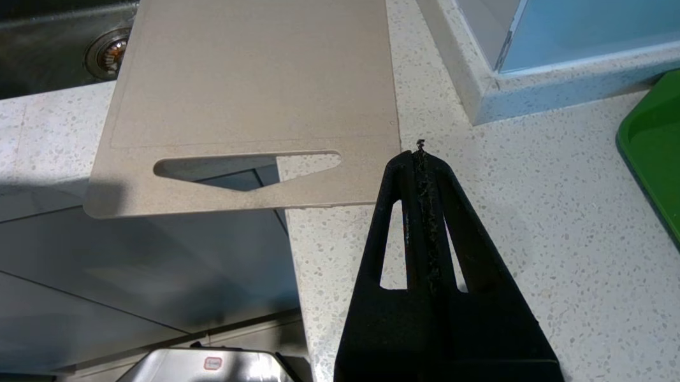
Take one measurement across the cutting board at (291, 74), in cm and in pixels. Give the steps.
Physical size ~ 25.5 cm
Edges: (116, 84), (392, 69)
Apparent size = sqrt((392 - 116)**2 + (84 - 69)**2) = 276 px
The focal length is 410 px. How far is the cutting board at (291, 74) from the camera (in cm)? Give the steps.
Distance from the camera = focal length * physical size / apparent size = 410 * 25.5 / 276 = 37.9 cm
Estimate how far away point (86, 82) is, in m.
0.67
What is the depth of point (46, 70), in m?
0.67
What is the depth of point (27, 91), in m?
0.65
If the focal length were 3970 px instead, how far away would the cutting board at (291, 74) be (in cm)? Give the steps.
Distance from the camera = focal length * physical size / apparent size = 3970 * 25.5 / 276 = 366.8 cm
